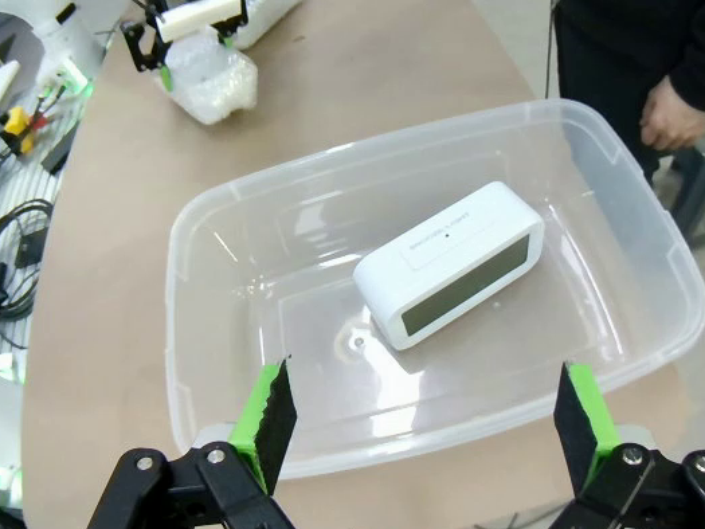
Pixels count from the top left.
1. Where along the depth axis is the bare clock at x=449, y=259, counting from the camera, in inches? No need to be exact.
That's 13 inches.
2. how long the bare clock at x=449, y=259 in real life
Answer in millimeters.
132 millimeters, roughly.
